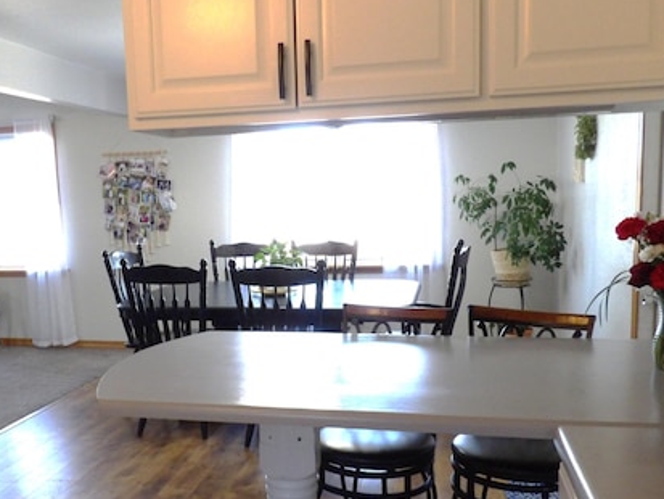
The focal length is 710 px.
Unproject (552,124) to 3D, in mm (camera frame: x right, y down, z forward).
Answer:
(1655, -934, 5667)

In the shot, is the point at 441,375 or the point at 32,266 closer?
the point at 441,375

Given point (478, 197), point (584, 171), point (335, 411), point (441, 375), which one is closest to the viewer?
point (335, 411)

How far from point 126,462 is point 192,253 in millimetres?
2792

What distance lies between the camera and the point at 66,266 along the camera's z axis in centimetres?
631

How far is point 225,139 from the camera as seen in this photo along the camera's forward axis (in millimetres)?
5911

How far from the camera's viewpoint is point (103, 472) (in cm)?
335

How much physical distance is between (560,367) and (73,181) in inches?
211

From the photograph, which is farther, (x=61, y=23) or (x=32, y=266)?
(x=32, y=266)

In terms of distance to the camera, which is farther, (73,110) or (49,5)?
(73,110)

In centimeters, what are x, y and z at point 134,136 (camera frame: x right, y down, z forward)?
(-173, -99, 618)

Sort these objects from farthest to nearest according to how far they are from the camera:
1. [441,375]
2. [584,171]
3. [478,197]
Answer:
[478,197]
[584,171]
[441,375]

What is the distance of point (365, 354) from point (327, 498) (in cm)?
131

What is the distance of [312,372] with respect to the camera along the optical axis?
1800 millimetres

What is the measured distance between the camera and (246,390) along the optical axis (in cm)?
162

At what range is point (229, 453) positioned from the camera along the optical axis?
3.64 m

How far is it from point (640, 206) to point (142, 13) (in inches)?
87.5

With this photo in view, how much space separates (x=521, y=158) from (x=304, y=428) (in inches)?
170

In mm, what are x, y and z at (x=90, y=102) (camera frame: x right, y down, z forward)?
(-1842, -1124, 5377)

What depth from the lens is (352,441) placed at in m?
2.01

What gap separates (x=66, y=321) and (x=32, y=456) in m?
2.89

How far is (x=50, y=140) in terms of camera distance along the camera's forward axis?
6192 mm

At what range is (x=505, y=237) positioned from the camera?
5.38m
